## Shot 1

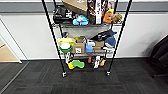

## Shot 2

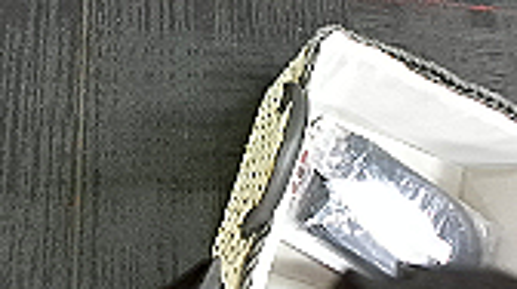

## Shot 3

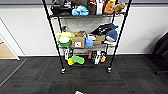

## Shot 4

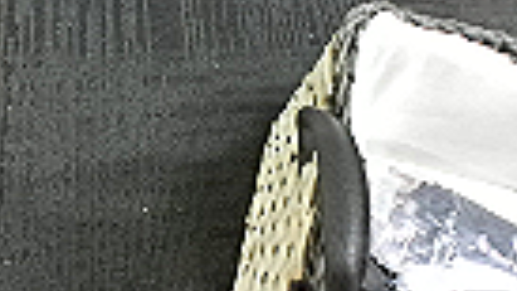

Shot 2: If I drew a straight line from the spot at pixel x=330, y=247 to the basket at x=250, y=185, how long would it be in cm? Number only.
13.2
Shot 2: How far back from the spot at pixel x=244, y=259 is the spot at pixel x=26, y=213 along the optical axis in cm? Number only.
9.2
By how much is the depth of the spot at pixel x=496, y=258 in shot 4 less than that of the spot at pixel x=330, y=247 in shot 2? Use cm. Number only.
7.7
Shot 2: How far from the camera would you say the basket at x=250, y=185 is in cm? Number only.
30.9
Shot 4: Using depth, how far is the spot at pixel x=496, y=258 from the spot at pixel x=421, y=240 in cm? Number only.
7.0
